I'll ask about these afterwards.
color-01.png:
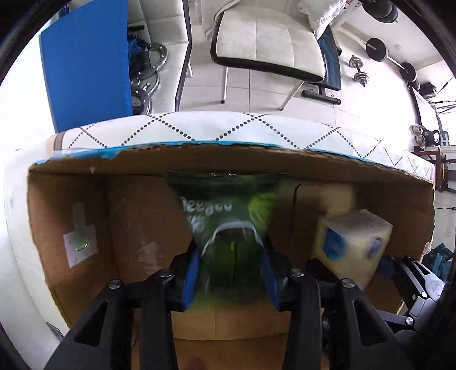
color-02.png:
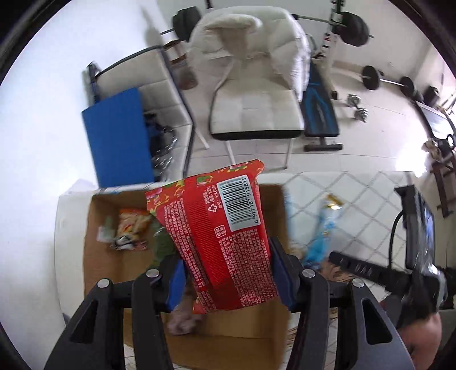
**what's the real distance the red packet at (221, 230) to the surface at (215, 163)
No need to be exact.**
I'd say 1117 millimeters.

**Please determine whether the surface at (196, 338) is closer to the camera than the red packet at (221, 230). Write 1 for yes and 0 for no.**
0

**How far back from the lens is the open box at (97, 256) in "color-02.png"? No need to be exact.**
Depth: 239 millimeters.

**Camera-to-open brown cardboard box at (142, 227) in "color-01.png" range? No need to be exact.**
Roughly 163 millimeters from the viewpoint.

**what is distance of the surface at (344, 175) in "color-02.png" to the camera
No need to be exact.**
I'd estimate 318 millimeters.

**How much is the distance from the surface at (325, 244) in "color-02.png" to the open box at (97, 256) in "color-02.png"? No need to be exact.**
421 millimeters

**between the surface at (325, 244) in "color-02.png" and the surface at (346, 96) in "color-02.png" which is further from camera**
That's the surface at (346, 96) in "color-02.png".

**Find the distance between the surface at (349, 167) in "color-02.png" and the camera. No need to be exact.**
1028 millimeters from the camera.

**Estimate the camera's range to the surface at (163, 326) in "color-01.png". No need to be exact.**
47 millimeters.

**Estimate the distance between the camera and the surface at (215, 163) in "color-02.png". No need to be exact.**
I'd estimate 1185 millimeters.

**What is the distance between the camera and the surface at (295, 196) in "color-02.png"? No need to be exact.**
About 323 millimeters.

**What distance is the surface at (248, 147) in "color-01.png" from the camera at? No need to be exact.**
Maybe 63 millimeters.

